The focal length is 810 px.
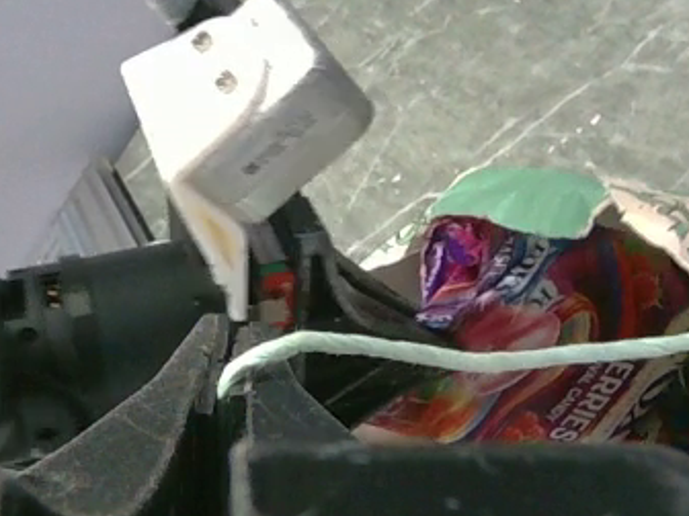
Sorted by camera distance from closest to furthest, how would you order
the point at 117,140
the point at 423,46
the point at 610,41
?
the point at 610,41 < the point at 423,46 < the point at 117,140

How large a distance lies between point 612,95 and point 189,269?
34.2 centimetres

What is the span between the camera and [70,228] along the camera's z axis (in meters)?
0.855

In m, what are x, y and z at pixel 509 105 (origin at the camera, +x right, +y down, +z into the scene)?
(0.106, -0.100, 0.534)

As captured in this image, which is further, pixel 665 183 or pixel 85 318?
pixel 665 183

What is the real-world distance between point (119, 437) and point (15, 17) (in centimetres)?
71.7

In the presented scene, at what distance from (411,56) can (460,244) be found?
324 millimetres

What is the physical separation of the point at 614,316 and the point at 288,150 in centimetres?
17.9

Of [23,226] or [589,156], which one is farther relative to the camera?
[23,226]

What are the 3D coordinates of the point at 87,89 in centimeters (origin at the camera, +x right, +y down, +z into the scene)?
(-26.1, -17.1, 79.1)

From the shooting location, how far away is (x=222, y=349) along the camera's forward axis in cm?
13.7

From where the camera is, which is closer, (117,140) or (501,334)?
(501,334)

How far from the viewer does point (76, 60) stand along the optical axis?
0.765m

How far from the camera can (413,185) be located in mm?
572

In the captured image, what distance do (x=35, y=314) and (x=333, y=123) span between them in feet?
0.331

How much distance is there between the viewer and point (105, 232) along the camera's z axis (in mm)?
807

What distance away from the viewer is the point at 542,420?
1.102 ft

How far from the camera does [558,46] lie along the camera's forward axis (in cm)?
51.9

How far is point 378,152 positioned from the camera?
1.962 feet

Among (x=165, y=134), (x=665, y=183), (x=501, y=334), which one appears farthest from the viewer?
(x=665, y=183)

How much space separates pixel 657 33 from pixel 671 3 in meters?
0.019

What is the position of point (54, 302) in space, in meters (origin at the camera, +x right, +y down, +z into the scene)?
(-0.082, 0.012, 0.221)

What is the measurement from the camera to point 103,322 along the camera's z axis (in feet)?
0.725
